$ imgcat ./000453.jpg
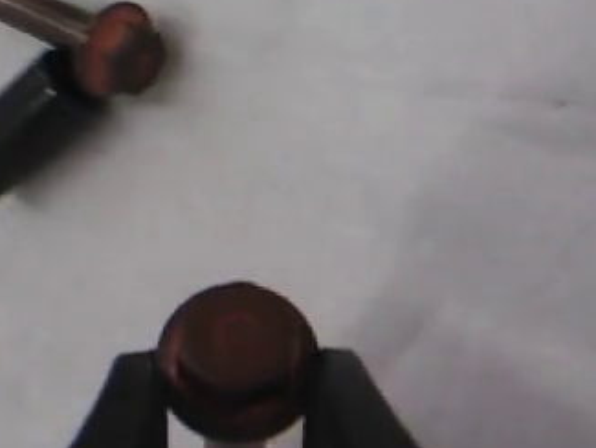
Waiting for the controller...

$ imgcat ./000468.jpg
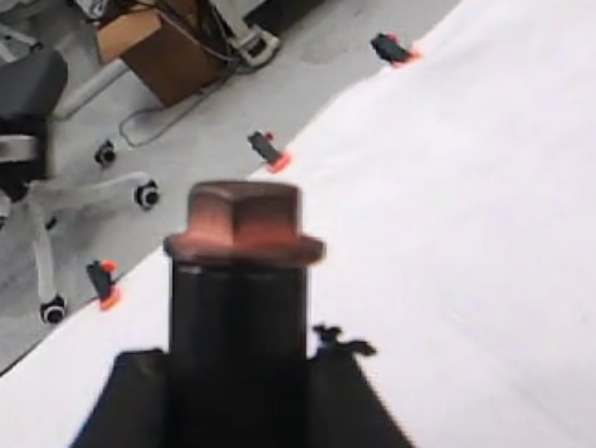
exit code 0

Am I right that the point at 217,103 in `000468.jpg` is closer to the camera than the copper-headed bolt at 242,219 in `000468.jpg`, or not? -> No
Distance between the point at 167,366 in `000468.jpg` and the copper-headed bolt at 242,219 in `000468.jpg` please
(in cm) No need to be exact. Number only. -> 2
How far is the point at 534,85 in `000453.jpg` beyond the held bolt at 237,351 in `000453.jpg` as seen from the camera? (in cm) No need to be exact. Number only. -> 5
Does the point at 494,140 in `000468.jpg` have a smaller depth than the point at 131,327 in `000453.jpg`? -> No
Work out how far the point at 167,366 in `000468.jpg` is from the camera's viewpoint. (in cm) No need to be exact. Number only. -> 11
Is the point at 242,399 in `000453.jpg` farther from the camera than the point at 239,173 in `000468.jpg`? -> No
